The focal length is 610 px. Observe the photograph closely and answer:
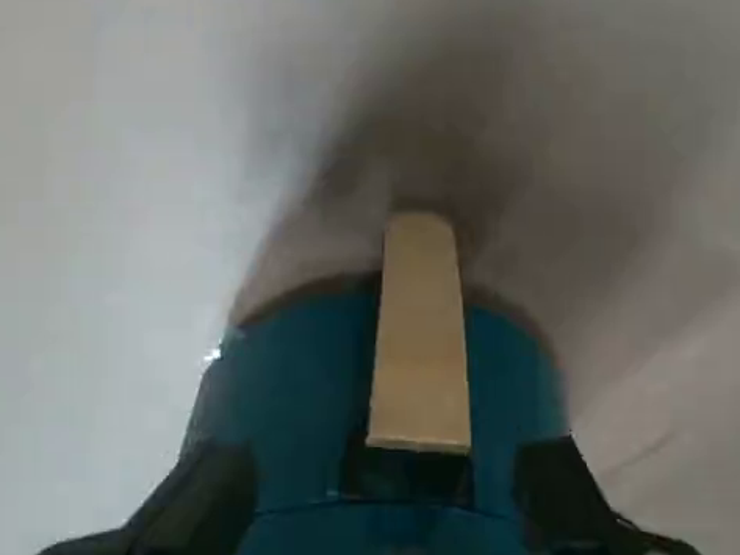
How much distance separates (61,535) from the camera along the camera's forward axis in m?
0.522

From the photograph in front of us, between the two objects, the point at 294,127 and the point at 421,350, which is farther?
the point at 294,127

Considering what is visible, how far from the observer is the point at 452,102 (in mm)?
265

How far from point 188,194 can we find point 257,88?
6.8 centimetres

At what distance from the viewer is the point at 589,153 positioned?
0.276m

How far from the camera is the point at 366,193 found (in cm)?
29.7

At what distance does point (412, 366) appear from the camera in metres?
0.220

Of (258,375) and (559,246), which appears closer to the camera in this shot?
(258,375)

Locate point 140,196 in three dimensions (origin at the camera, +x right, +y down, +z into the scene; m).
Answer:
(-0.112, -0.040, 0.306)

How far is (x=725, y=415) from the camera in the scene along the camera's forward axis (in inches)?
15.40

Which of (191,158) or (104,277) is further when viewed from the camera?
(104,277)

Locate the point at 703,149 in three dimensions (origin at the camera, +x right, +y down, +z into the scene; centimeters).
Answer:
(15.7, -6.1, 27.1)

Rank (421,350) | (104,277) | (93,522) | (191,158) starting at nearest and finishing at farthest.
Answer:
(421,350), (191,158), (104,277), (93,522)

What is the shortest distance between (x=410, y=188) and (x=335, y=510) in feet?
0.493

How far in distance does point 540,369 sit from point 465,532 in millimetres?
122

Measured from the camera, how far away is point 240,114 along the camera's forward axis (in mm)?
275

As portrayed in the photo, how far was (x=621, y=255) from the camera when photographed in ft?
1.023

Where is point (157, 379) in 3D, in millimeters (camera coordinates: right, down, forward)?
(-132, 63, 391)

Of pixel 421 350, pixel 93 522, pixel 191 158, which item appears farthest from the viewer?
pixel 93 522

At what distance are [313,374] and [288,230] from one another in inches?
3.15

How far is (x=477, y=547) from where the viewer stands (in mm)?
217

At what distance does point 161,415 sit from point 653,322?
317 millimetres

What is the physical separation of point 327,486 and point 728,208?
9.23 inches
